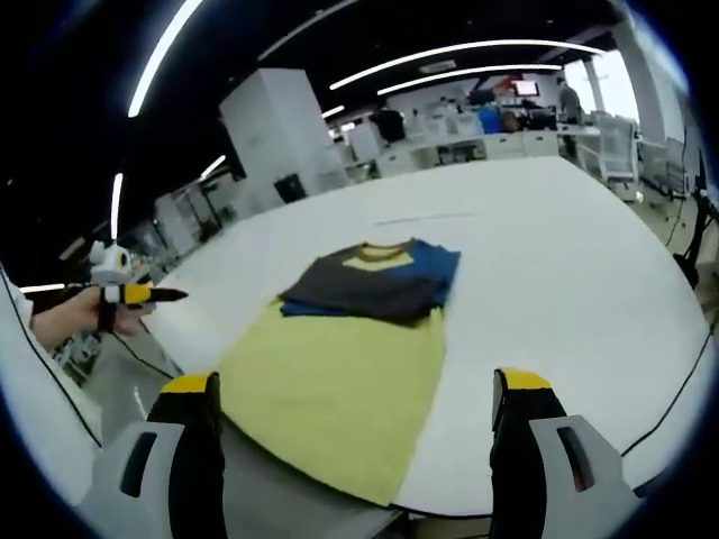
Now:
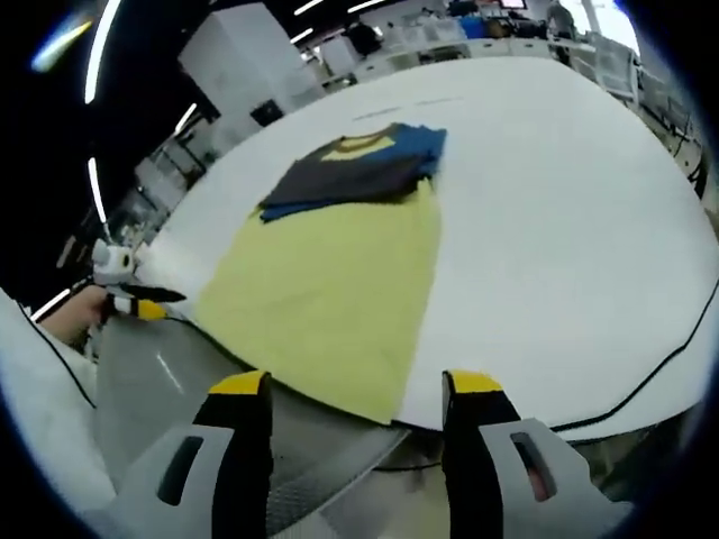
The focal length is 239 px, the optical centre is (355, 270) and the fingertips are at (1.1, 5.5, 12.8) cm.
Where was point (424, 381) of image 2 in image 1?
[421, 473]
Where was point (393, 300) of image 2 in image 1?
[399, 413]
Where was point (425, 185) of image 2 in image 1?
[437, 313]
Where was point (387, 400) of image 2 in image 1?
[386, 487]
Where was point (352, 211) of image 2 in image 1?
[367, 327]
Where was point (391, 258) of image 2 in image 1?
[400, 378]
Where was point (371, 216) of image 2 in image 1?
[384, 335]
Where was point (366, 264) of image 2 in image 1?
[378, 380]
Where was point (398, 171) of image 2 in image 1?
[413, 295]
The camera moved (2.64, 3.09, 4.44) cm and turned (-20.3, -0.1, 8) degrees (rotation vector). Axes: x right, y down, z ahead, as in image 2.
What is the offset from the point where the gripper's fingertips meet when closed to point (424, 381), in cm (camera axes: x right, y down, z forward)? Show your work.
Match in image 1: (421, 473)
Lens distortion: too large to triangulate
Estimated depth ≈ 14.6 cm
Right of the camera ≈ 4.7 cm
Down from the camera ≈ 7.6 cm
From the fingertips = (right, down, depth) − fingertips = (4.7, 7.6, 14.6) − (1.1, 5.5, 12.8) = (3.6, 2.1, 1.8) cm
Would the fingertips close on that exact spot? no
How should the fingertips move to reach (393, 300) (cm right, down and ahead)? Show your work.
Match in image 1: (399, 413)
Lens distortion: too large to triangulate
Estimated depth ≈ 19.3 cm
Right of the camera = (x − centre x) × depth / focal length = (393 − 355) × 19.3 / 239 = 3.1 cm
Down from the camera = (y − centre y) × depth / focal length = (300 − 270) × 19.3 / 239 = 2.4 cm
From the fingertips = (right, down, depth) − fingertips = (3.1, 2.4, 19.3) − (1.1, 5.5, 12.8) = (2.0, -3.1, 6.5) cm
Would the fingertips close on that exact spot? no
